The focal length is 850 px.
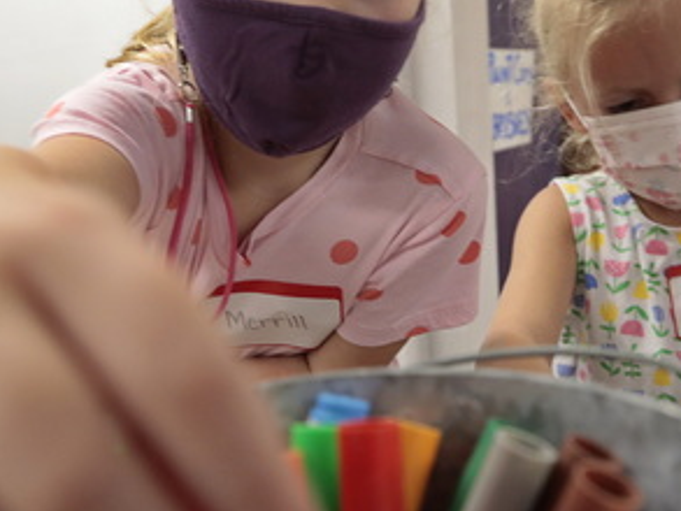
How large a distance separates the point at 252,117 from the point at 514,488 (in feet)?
1.49

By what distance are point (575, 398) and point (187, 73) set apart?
20.9 inches

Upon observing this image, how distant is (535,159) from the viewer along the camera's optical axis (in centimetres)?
154

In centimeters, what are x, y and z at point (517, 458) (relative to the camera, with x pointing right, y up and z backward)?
(5, -5, -21)

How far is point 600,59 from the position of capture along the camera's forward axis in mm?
698

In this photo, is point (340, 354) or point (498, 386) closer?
point (498, 386)

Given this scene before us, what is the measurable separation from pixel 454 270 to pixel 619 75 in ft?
0.74

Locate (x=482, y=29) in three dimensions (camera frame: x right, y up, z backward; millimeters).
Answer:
(211, 325, -1263)

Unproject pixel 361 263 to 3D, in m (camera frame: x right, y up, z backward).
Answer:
(0.02, -0.01, -0.77)

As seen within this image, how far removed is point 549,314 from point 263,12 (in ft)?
1.24

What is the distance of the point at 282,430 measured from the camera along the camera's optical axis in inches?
11.0

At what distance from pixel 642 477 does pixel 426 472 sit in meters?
0.06

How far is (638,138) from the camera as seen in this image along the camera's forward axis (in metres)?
0.67

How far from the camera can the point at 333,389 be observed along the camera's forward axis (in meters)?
0.29

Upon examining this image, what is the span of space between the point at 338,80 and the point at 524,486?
1.41 feet

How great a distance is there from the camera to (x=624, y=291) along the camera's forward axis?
81 cm

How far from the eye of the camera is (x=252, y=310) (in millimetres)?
769

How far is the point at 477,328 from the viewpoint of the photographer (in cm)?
137

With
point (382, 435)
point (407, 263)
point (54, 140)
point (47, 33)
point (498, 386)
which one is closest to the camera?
point (382, 435)

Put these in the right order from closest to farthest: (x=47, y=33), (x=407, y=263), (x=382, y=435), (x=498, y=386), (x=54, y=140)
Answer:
(x=382, y=435), (x=498, y=386), (x=54, y=140), (x=407, y=263), (x=47, y=33)

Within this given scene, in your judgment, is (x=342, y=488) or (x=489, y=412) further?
(x=489, y=412)

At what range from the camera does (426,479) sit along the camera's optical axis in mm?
259
